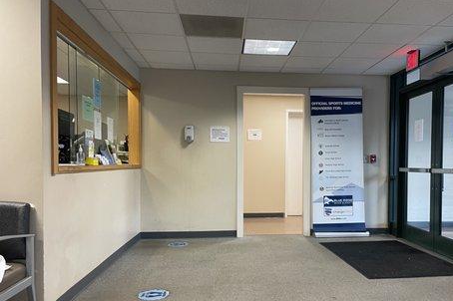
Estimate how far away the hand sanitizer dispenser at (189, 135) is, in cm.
524.2
